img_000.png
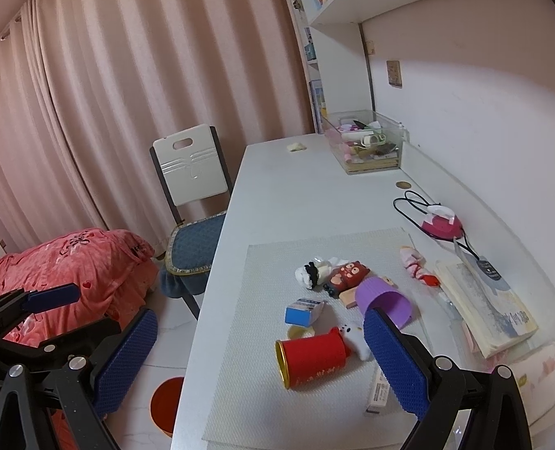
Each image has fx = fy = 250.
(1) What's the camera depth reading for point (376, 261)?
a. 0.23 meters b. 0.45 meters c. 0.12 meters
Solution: b
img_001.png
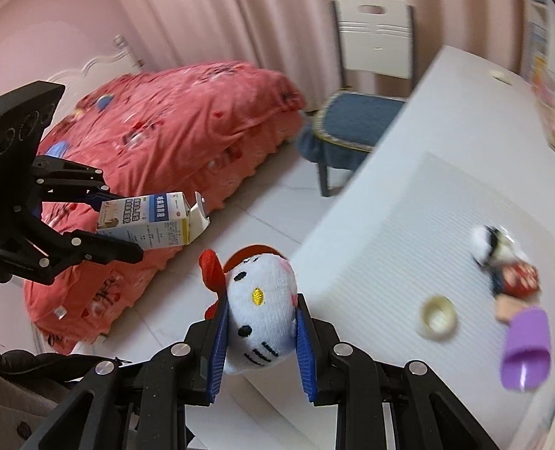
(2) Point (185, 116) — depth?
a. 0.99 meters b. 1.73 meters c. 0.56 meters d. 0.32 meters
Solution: a
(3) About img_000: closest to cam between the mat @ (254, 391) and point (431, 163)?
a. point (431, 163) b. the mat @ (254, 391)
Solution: b
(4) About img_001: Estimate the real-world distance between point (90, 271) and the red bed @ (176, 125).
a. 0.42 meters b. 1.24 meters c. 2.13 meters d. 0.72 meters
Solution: d
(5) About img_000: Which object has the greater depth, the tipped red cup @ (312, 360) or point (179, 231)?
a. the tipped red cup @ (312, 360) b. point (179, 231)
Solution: b
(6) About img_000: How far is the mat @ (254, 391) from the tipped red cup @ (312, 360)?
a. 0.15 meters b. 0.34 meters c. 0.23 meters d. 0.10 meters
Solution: d
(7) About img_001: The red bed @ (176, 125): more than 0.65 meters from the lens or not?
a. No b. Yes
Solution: b
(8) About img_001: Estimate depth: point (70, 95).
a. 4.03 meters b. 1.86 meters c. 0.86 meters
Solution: b
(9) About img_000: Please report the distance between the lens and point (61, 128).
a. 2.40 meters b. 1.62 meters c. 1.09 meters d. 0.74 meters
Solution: c
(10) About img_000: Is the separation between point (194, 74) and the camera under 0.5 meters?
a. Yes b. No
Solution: b
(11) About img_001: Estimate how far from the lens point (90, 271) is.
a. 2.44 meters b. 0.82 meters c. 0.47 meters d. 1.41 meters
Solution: b
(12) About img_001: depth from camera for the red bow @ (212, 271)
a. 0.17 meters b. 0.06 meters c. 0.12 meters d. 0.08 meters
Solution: c
